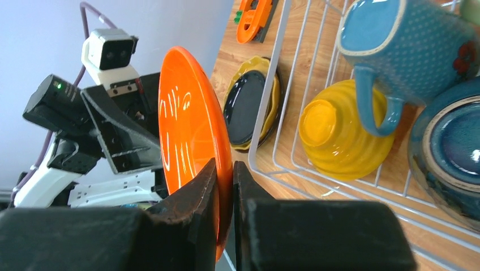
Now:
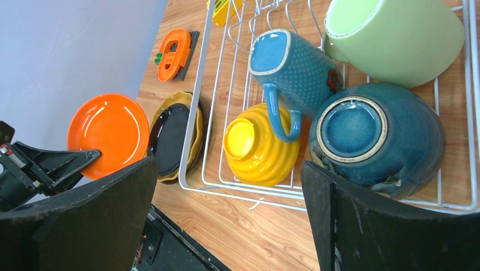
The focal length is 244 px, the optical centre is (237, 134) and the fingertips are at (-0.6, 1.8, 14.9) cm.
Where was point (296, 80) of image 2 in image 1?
[404, 63]
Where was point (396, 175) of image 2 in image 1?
out of view
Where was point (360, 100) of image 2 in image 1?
out of view
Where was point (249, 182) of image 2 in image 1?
[325, 171]
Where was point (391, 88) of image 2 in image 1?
out of view
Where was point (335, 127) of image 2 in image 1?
[456, 136]
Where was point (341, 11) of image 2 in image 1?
out of view
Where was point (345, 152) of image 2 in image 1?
[465, 174]
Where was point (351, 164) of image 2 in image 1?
[474, 193]
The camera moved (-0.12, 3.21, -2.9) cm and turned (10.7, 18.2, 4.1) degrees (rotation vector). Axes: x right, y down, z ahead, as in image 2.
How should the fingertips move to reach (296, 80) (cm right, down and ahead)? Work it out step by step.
In image 1: (404, 63)
Lens distortion: small
Without the rotation = (404, 63) rotated by (-10.7, -18.2, -4.1) degrees = (301, 110)
Disparity in y = 110 - 80 = 30 px
Pixels from centre = 110 - 134 = -24 px
Depth = (focal length · move down - pixels from centre · move ahead) / disparity = (244 · 3.21 - (-24) · (-2.9)) / 30 = (783.24 - 69.6) / 30 = 713.64 / 30 = 23.8 cm
Right of the camera = (x - centre x) · depth / focal length = (296 - 237) · 23.8 / 244 = 5.8 cm
Down from the camera = (y - centre y) · depth / focal length = (80 - 134) · 23.8 / 244 = -5.3 cm
From the fingertips = (right, down, depth) - fingertips = (5.8, -5.3, 23.8) - (-0.6, 1.8, 14.9) = (6.4, -7.1, 8.9) cm
If I closed now, would that point be between the fingertips? no
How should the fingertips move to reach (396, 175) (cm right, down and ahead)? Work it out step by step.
In image 1: out of view, so can't triangulate
Depth ≈ 19.9 cm
Right of the camera = (x - centre x) · depth / focal length = (396 - 237) · 19.9 / 244 = 13.0 cm
Down from the camera = (y - centre y) · depth / focal length = (175 - 134) · 19.9 / 244 = 3.3 cm
From the fingertips = (right, down, depth) - fingertips = (13.0, 3.3, 19.9) - (-0.6, 1.8, 14.9) = (13.6, 1.5, 5.0) cm
If I closed now, would that point be between the fingertips? no
